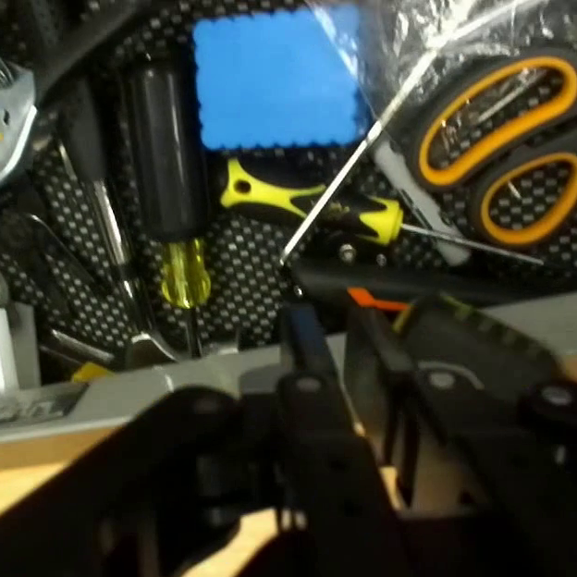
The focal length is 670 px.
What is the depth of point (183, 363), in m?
0.28
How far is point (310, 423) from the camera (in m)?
0.12
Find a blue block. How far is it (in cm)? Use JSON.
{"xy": [275, 79], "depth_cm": 24.3}
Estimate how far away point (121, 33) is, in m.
0.24
